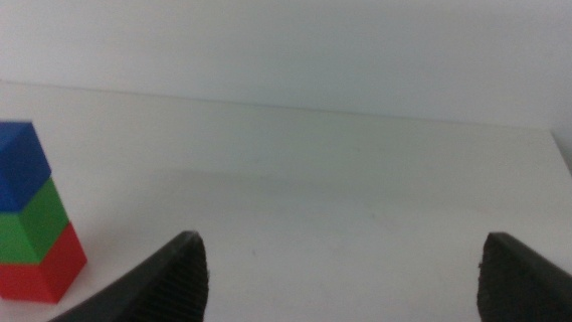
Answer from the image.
the blue cube near column 25, row 171 sideways correction (m; count left as positive):
0.228
forward gap from the fingertips along the gripper's pointing direction to the green cube near column 32, row 226 (m):
0.204
lateral correction for the green cube near column 32, row 226 (m; use signs: + is left):
0.229
TCP to the blue cube near column 25, row 171 along tool axis (m):
0.209
